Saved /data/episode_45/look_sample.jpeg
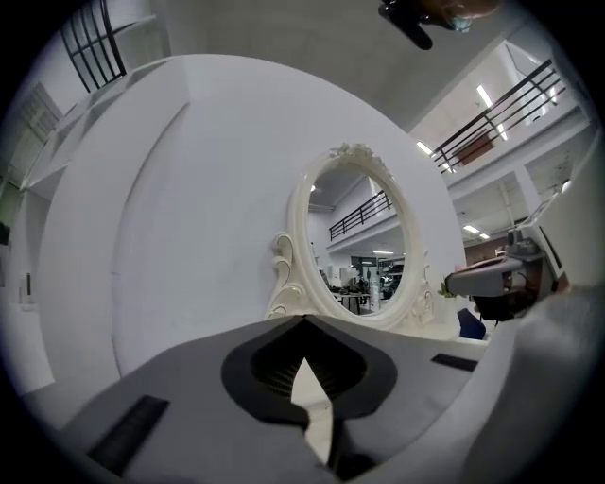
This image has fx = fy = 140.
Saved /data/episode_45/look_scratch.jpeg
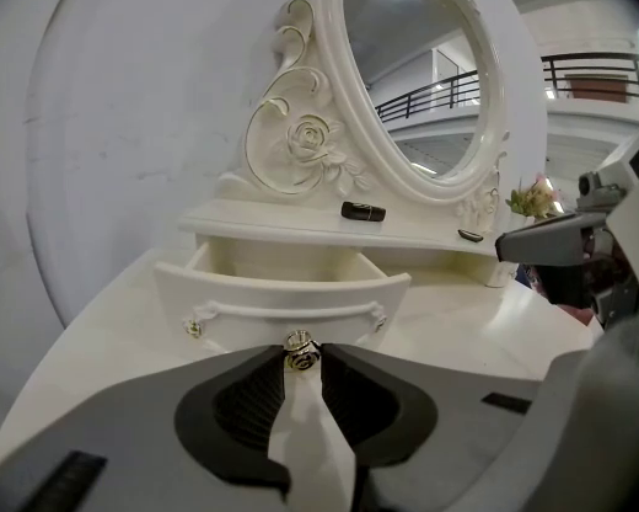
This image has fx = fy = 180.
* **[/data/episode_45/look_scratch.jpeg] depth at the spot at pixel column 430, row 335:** 8.0 inches.
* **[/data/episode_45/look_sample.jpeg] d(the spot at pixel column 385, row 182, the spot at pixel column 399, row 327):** 22.8 inches.
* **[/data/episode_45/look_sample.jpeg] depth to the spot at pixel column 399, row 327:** 15.4 inches.
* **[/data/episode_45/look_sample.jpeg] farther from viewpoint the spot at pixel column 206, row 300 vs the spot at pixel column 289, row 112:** The spot at pixel column 289, row 112.
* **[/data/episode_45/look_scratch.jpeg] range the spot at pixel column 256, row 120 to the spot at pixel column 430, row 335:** 13.8 inches.
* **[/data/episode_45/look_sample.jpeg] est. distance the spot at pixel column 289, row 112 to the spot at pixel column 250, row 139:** 11.3 inches.
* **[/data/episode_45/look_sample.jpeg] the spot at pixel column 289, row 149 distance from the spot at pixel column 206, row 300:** 22.1 inches.
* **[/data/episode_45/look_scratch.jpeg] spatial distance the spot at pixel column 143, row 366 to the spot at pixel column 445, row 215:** 21.1 inches.
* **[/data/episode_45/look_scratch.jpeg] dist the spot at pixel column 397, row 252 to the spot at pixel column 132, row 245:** 19.4 inches.
